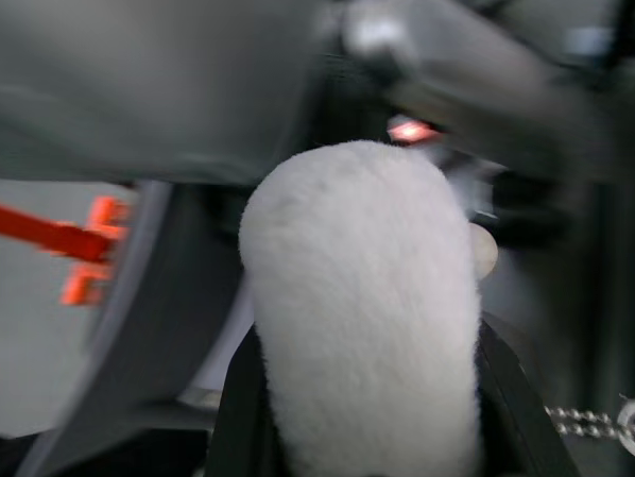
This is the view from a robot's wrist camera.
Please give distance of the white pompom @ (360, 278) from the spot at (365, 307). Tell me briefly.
That's roughly 4mm.

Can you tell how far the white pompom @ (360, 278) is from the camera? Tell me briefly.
It's about 58mm away.

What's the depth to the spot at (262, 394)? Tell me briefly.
66mm from the camera.

